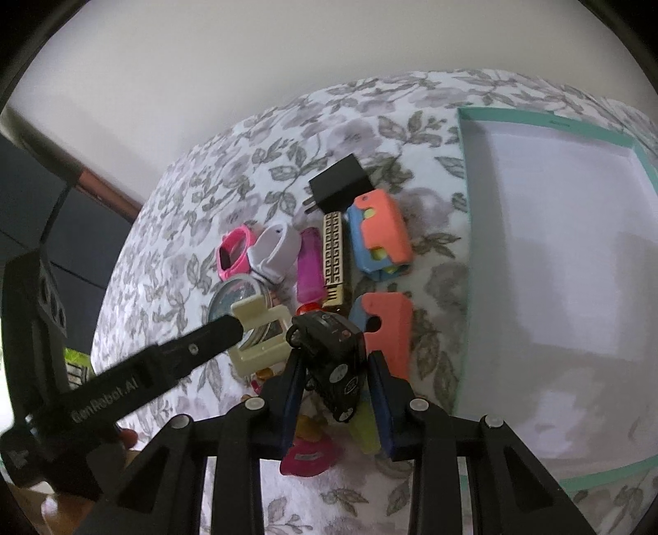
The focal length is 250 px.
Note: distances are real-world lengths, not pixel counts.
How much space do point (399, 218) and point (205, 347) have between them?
0.15 m

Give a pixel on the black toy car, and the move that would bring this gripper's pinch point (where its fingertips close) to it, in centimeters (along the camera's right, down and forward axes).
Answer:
(331, 360), offset (-0.2, -0.7, -2.7)

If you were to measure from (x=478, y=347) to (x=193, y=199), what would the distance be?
476 mm

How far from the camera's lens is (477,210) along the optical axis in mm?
165

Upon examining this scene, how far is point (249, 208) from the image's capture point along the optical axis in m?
0.29

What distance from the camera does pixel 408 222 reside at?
19.0 centimetres

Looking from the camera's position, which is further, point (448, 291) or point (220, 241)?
point (220, 241)

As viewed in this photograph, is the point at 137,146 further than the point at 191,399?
Yes

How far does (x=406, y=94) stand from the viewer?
0.25 m

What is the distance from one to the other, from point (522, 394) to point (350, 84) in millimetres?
462

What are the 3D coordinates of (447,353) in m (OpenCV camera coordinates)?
(0.072, 0.040, 0.146)

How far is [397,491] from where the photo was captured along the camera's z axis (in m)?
0.12

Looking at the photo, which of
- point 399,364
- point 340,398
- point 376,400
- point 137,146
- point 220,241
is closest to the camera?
point 376,400

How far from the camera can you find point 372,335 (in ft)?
0.50

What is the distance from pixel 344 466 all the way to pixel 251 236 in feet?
0.74

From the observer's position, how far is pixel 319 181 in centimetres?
21.3

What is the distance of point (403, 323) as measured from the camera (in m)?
0.15

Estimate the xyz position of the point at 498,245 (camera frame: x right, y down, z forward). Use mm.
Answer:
(116, -32, 149)
